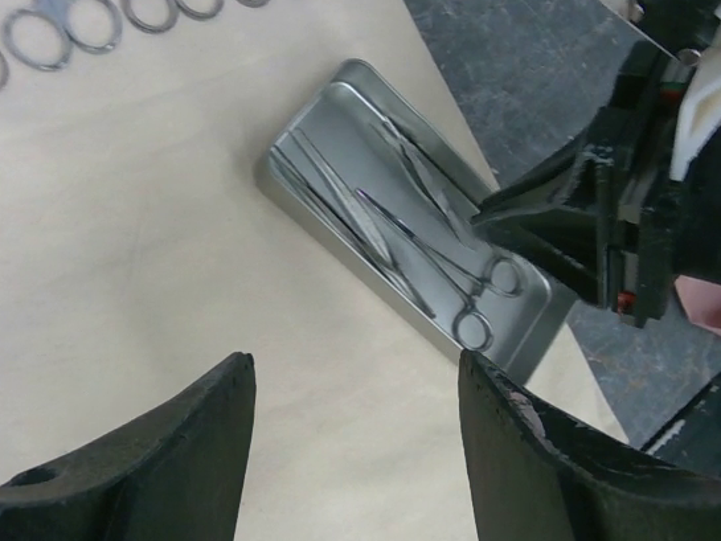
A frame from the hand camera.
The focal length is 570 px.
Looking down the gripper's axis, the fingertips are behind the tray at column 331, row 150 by 19cm.
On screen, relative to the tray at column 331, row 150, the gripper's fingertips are lower.
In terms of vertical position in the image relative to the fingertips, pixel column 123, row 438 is further down.
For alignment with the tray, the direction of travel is left.
